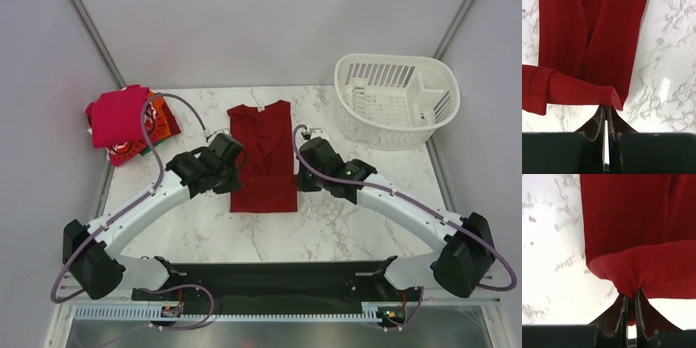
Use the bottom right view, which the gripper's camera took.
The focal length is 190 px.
How far laterally do the gripper fingers have to travel to be aligned with the shirt at x=645, y=202? Answer in mm. Answer: The lateral offset of the shirt at x=645, y=202 from the gripper fingertips is 19 mm right.
i need the depth for the shirt at x=645, y=202
Answer in mm. Answer: Seen from the camera, the shirt at x=645, y=202 lies at a depth of 266 mm.
